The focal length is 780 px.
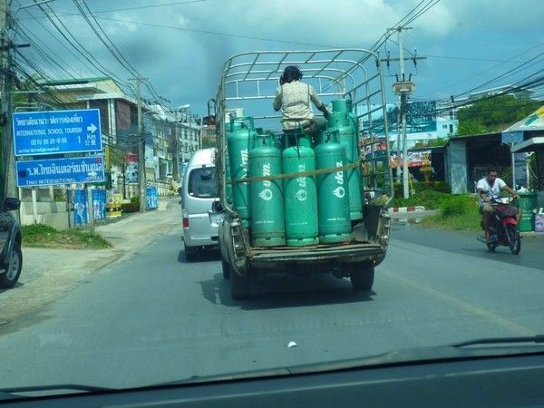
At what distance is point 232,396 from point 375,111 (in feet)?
24.2

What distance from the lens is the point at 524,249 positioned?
1628 cm

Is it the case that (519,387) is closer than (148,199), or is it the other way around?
(519,387)

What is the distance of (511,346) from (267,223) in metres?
5.04

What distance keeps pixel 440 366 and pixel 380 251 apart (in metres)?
5.07

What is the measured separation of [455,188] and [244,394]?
48634 mm

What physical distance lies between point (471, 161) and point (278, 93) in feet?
153

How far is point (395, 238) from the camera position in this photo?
21.2 meters

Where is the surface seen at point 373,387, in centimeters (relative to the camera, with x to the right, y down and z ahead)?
(47, 86, 366)

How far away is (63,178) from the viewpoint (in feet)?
76.4

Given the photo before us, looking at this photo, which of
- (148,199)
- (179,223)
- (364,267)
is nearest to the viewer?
(364,267)

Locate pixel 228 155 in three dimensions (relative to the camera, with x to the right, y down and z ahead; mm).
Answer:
(-532, -599, 9633)

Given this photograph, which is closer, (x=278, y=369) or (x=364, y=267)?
(x=278, y=369)

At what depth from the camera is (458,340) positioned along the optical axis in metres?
7.03

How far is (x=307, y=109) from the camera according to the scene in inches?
382

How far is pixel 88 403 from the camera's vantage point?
366 centimetres

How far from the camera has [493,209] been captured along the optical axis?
15586mm

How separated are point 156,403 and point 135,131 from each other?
2464 inches

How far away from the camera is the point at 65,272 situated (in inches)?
625

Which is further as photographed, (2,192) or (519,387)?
(2,192)

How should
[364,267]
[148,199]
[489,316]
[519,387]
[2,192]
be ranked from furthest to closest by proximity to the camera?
[148,199] → [2,192] → [364,267] → [489,316] → [519,387]

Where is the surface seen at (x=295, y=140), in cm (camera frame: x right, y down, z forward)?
(29, -79, 969)

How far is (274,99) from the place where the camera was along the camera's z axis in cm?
1012
